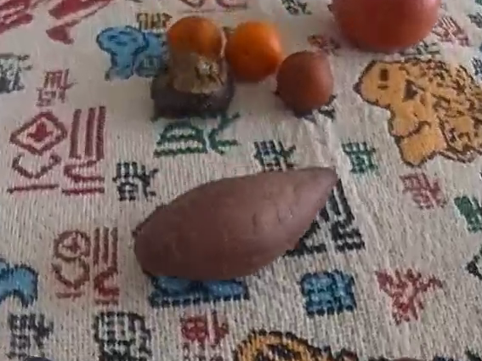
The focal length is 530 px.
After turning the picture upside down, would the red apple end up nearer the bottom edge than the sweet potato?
Yes
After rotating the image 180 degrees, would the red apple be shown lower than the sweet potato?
Yes
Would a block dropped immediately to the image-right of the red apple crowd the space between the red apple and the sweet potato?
No
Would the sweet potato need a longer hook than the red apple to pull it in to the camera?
No
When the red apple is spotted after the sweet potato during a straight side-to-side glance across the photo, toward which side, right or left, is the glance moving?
Right
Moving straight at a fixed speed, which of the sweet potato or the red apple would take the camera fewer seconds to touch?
The sweet potato
